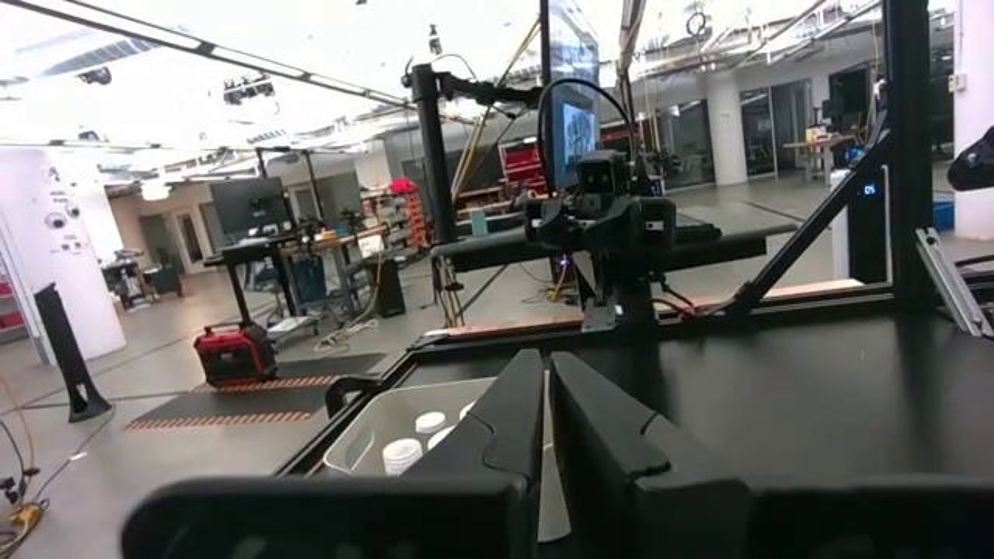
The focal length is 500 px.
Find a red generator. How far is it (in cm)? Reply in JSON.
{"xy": [233, 347], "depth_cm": 295.6}
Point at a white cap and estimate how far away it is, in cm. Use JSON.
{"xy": [429, 421], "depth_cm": 46.0}
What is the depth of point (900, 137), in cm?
52.4
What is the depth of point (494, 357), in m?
0.616
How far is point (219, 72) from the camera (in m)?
4.176
